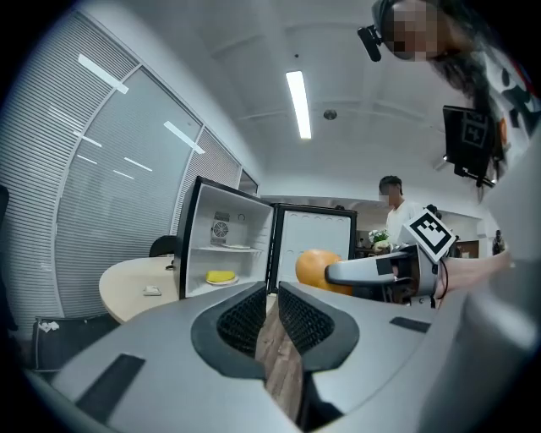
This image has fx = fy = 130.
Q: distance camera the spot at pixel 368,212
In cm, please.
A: Somewhere near 348.2 cm.
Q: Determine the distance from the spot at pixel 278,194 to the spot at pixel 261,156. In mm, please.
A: It's about 1059 mm.
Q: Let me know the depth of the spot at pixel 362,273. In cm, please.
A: Close to 12.0 cm.
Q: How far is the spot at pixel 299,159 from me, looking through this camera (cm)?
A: Its depth is about 299.5 cm.
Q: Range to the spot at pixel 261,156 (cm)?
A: The depth is 304.8 cm.
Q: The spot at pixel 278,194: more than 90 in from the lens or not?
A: yes
